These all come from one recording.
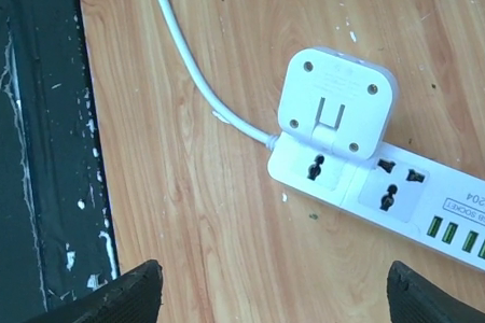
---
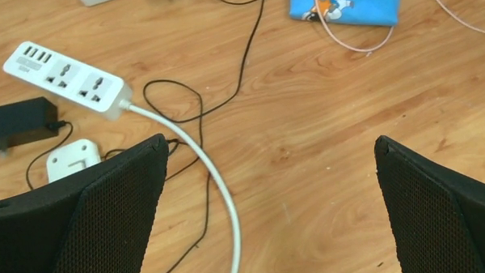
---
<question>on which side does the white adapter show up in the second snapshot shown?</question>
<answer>left</answer>
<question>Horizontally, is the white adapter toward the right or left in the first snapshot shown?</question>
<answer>right</answer>
